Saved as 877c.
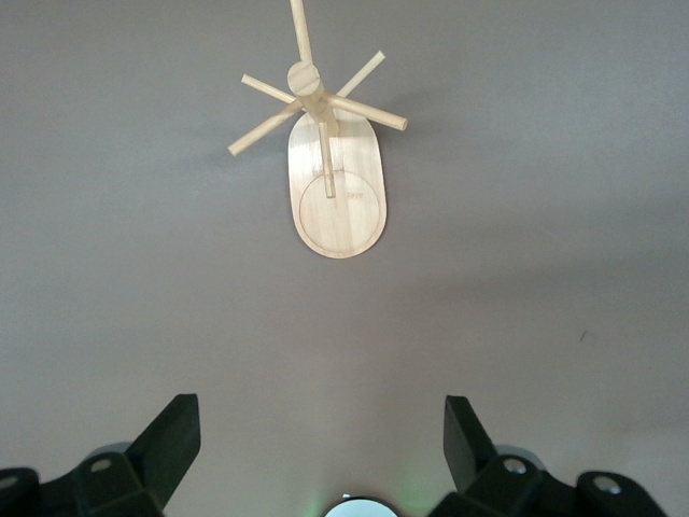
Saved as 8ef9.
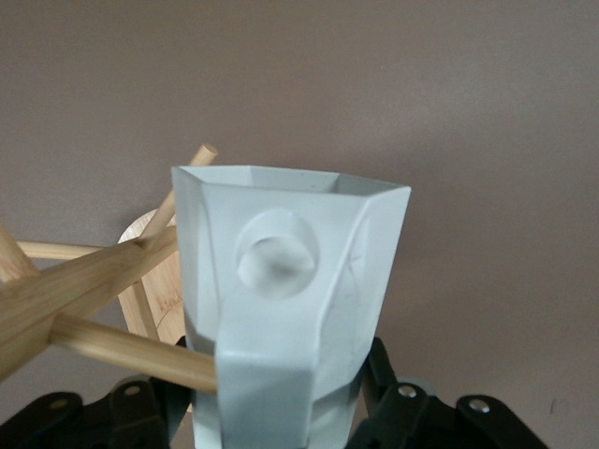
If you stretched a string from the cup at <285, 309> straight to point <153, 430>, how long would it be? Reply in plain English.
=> Measured in 3D, the distance from the cup at <285, 309> to point <153, 430> is 50 mm.
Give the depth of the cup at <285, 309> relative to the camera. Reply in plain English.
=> Along the camera's viewing axis, the cup at <285, 309> is 119 mm out.
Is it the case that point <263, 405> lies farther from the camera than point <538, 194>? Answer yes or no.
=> No.
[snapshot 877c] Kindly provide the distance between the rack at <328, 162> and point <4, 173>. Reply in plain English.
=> Measured point to point, the rack at <328, 162> and point <4, 173> are 519 mm apart.
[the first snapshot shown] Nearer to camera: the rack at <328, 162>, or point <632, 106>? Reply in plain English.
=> Depth-wise, of the rack at <328, 162> and point <632, 106>, the nearer is the rack at <328, 162>.
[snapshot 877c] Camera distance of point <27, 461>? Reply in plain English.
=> In camera coordinates, point <27, 461> has a depth of 717 mm.
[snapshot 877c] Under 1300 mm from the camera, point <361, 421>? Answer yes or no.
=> Yes.
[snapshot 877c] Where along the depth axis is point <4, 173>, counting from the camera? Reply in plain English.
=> The estimated depth of point <4, 173> from the camera is 626 mm.
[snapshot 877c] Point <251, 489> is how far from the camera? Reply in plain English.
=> The photo places point <251, 489> at a depth of 717 mm.
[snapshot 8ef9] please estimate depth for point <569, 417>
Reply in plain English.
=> Measured from the camera, point <569, 417> is 456 mm away.
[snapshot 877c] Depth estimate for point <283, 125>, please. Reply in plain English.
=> The distance between the lens and point <283, 125> is 603 mm.
